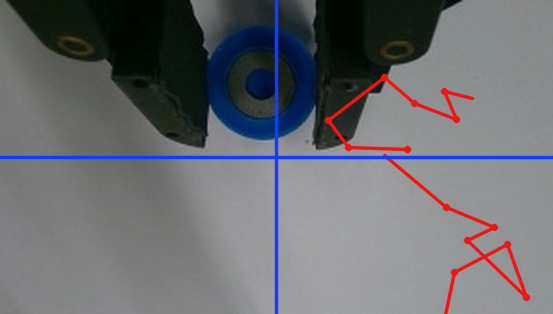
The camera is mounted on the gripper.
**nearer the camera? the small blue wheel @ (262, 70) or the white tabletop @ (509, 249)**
The small blue wheel.

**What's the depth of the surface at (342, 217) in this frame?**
Approximately 135 millimetres.

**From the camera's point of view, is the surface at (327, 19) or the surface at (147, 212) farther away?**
The surface at (147, 212).

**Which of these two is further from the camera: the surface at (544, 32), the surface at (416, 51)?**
The surface at (544, 32).

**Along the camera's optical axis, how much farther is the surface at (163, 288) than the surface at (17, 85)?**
Approximately 25 millimetres.

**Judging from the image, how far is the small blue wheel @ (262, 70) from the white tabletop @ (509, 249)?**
Approximately 112 millimetres.

